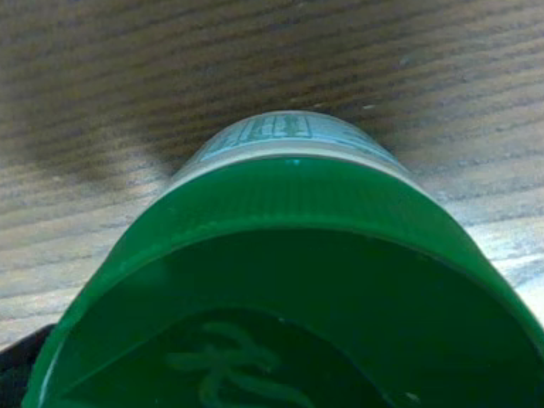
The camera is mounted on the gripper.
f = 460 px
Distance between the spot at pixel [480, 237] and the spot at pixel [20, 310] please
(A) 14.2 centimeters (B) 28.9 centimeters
(A) 14.2 centimeters
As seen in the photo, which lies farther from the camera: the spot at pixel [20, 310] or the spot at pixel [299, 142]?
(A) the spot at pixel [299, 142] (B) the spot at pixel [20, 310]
(B) the spot at pixel [20, 310]
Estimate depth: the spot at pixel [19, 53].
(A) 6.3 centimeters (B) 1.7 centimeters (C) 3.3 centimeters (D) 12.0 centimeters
(D) 12.0 centimeters
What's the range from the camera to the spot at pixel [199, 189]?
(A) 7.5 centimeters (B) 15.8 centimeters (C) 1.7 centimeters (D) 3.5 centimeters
(A) 7.5 centimeters
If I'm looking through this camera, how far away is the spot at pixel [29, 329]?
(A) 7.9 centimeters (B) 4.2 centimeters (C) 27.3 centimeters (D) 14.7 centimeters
(D) 14.7 centimeters
